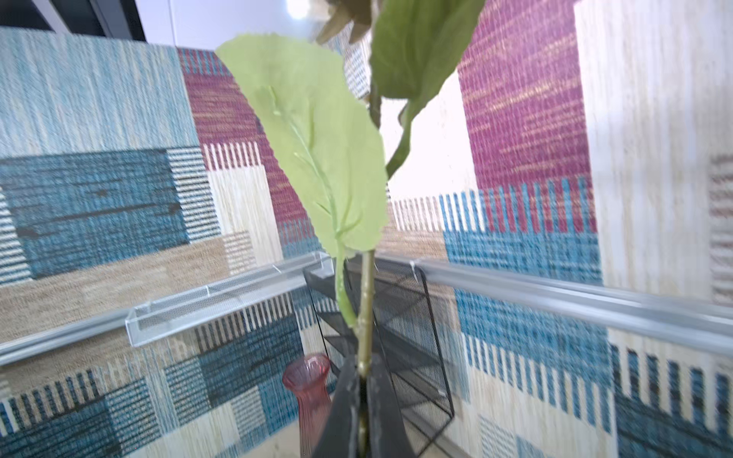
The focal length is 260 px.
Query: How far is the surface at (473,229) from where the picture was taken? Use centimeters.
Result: 41.3 centimeters.
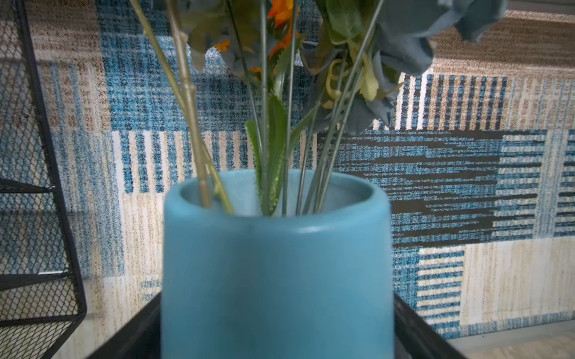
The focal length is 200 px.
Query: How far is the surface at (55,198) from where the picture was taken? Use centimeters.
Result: 16.2 centimeters.
